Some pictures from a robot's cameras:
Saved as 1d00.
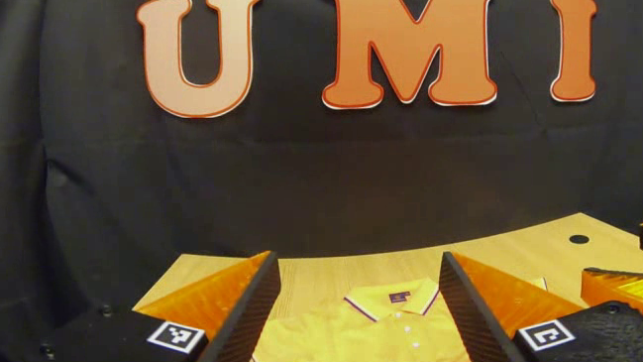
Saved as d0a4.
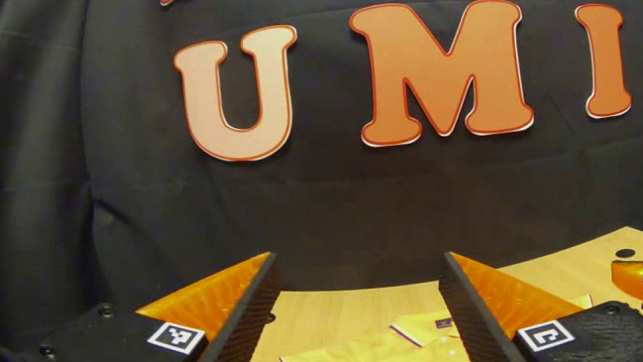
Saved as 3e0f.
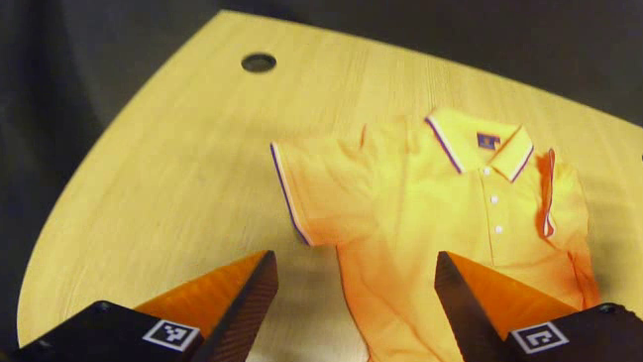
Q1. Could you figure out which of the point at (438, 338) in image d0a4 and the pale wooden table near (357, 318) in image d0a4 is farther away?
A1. pale wooden table near (357, 318) in image d0a4

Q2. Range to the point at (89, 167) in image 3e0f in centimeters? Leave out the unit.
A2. 32.7

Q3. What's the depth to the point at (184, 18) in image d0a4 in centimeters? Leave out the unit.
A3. 65.1

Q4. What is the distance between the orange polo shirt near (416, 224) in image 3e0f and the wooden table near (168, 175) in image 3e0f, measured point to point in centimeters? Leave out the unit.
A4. 28.5

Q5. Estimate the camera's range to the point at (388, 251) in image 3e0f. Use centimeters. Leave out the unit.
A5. 32.0

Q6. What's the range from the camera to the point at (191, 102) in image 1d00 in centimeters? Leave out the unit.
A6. 63.5

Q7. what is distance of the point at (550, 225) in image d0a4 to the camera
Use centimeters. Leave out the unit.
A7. 63.0

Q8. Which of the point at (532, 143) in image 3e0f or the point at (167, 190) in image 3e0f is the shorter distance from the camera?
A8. point at (167, 190) in image 3e0f

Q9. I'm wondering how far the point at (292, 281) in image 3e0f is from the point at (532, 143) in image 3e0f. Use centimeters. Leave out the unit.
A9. 42.6

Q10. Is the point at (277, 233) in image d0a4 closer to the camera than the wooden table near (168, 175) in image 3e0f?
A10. no

